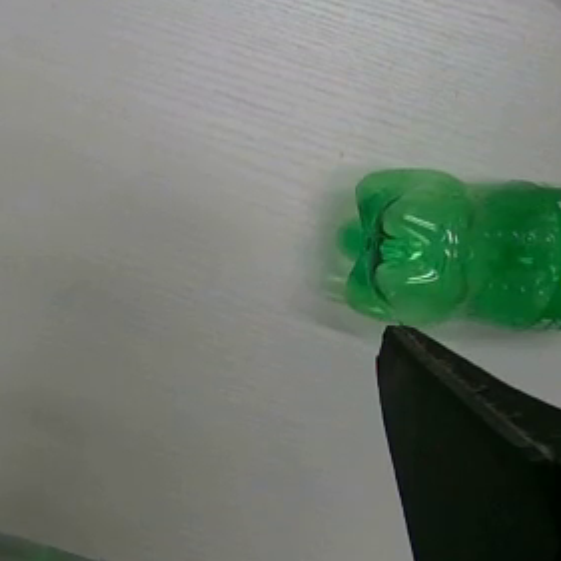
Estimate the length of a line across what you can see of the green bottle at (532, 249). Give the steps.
True size ≈ 5.5 cm
Opposite edges: (530, 328), (535, 185)
Apparent size = √((535 − 530)² + (328 − 185)²) = 143 px
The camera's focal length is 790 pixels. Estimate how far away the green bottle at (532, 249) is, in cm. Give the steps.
Depth = focal length × true size ÷ apparent size = 790 × 5.5 ÷ 143 = 30.4 cm
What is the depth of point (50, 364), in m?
0.348
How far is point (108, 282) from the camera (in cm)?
34.5
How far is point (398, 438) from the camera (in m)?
0.135
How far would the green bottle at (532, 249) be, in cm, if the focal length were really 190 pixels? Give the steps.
Depth = focal length × true size ÷ apparent size = 190 × 5.5 ÷ 143 = 7.3 cm
